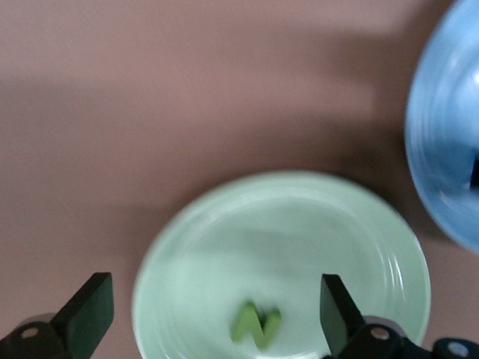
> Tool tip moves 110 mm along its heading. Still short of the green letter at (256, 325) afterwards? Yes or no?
no
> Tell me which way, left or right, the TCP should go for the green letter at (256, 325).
right
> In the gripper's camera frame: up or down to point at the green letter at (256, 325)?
down
